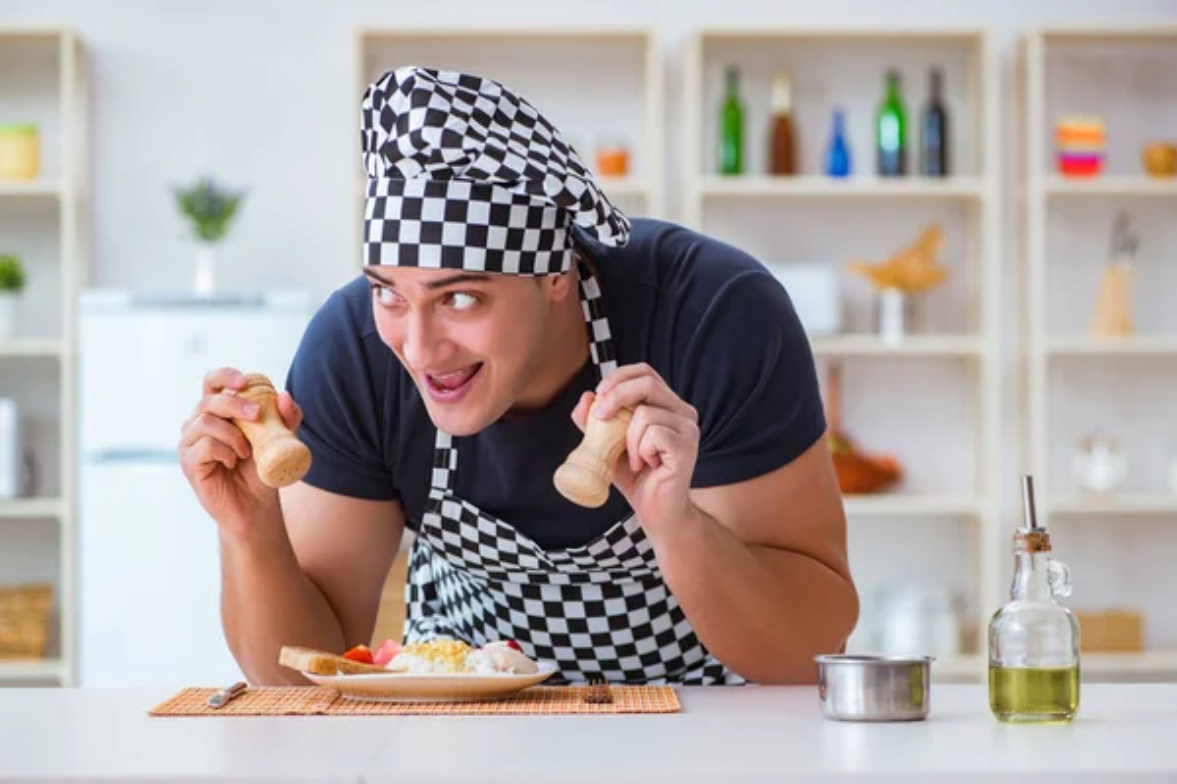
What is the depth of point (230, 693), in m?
1.57
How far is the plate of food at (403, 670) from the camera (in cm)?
157.4
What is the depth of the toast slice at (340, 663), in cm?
158.6
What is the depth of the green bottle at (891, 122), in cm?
495.3
